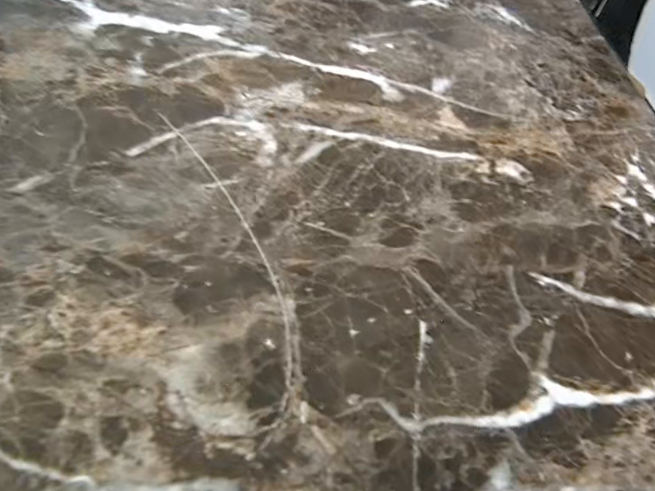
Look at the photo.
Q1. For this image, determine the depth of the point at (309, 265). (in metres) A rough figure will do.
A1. Maybe 0.21 metres.

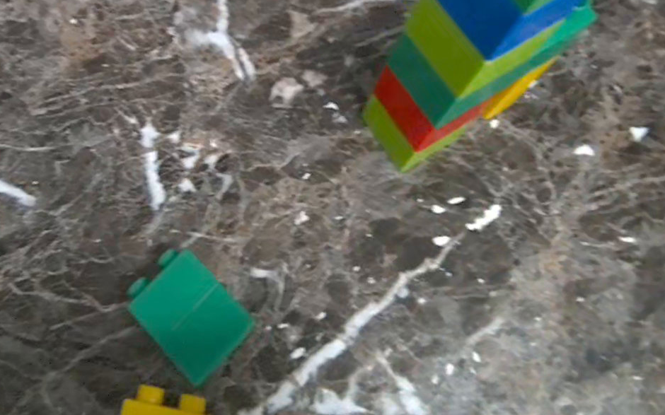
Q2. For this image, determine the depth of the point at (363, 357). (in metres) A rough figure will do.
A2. Maybe 0.19 metres.

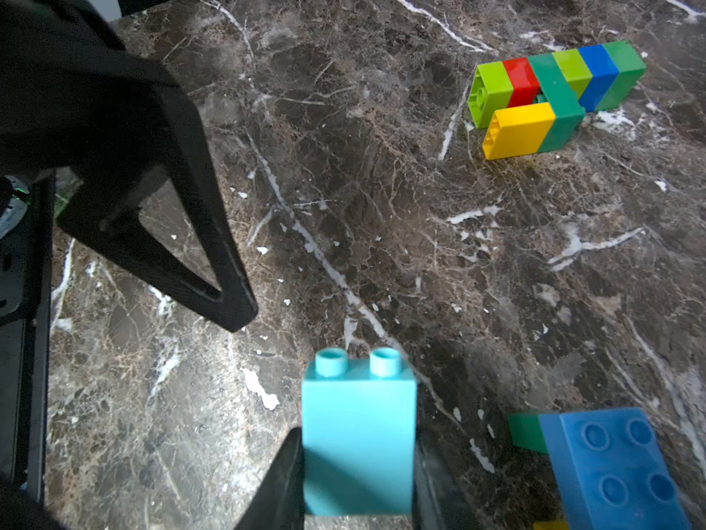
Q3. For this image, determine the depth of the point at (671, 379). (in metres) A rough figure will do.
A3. Maybe 0.17 metres.

